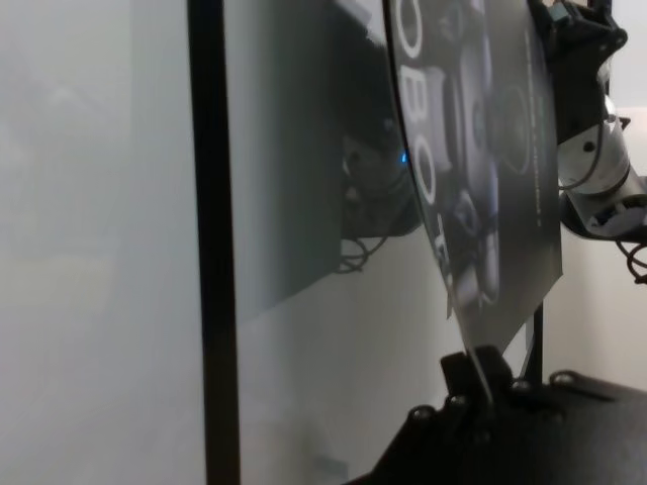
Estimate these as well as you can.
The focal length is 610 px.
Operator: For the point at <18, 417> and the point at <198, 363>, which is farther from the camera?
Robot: The point at <198, 363>.
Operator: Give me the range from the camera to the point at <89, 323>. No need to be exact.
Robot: Approximately 12 cm.
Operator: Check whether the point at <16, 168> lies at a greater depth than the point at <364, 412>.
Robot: No.
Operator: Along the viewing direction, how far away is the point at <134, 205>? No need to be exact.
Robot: Approximately 13 cm.
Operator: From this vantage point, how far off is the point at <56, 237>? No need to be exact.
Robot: Approximately 11 cm.
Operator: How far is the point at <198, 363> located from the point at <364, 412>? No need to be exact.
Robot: Approximately 14 cm.
